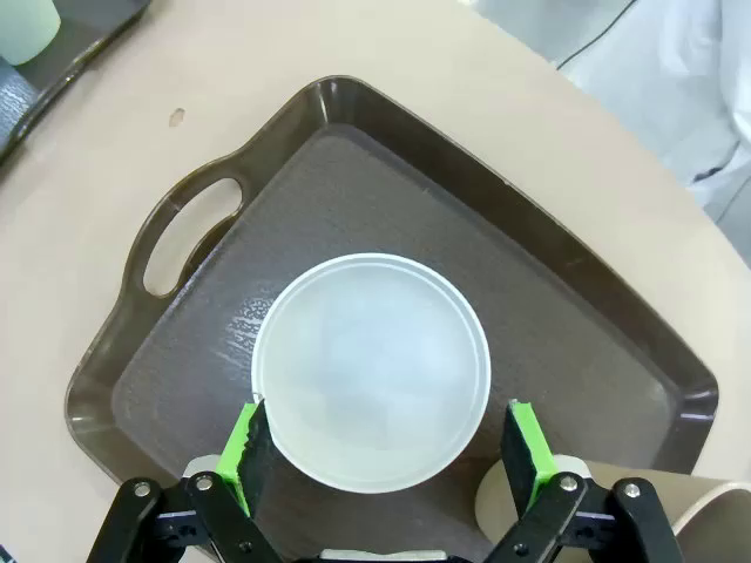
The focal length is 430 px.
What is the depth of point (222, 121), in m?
0.26
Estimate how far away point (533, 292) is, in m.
0.27
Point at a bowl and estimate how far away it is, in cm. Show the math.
Pixel: (371, 371)
Edges: (251, 373), (491, 373)
Span in the image = 491 − 251 = 240 px
Actual span ≈ 11.4 cm
Depth = focal length × actual span ÷ span in the image = 430 × 11.4 ÷ 240 = 20.4 cm
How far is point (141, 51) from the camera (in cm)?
26.2
